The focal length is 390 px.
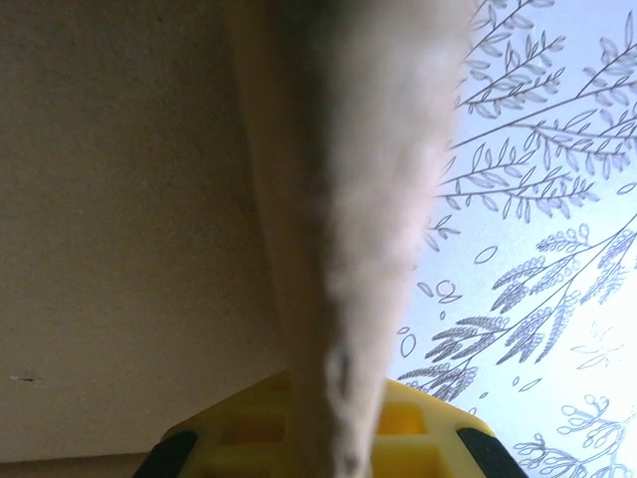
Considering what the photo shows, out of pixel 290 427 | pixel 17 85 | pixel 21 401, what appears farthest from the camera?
pixel 21 401

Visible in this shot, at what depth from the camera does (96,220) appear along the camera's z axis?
0.341 feet

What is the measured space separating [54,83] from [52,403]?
0.319 ft

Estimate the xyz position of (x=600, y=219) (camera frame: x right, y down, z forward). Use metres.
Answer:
(0.089, -0.006, 0.123)

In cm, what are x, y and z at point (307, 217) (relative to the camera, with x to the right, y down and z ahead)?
(-0.4, -0.5, 10.0)

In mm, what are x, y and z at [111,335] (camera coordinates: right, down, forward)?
(-63, 29, 115)

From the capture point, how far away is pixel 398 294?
124 millimetres

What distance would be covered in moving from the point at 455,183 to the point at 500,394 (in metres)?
0.082

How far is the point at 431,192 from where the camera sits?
0.379 ft

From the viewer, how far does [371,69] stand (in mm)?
99

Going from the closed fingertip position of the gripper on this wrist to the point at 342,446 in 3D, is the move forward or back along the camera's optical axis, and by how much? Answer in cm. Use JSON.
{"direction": "back", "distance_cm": 3.5}

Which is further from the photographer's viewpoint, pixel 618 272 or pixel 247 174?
pixel 618 272

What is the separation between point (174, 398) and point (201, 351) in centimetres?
2.2

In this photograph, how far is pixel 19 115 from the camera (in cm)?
9.5

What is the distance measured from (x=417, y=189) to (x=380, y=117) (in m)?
0.024

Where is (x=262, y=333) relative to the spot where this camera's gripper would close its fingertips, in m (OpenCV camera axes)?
(-0.019, -0.007, 0.024)

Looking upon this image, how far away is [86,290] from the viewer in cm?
11.0

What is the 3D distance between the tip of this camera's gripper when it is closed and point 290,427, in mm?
25

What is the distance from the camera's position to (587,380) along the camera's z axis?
14.2 cm

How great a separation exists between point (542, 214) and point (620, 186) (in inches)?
0.99

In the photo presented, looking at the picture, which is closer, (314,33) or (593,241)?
(314,33)

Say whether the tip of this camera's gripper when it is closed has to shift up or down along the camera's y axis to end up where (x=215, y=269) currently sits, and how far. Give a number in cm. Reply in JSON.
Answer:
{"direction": "up", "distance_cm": 2.7}

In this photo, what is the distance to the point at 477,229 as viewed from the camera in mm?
121

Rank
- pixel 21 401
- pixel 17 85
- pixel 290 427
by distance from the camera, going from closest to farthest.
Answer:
pixel 290 427 < pixel 17 85 < pixel 21 401

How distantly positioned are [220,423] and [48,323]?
7.8cm

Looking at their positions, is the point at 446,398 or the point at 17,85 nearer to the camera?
the point at 17,85

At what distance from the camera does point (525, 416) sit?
14.5cm
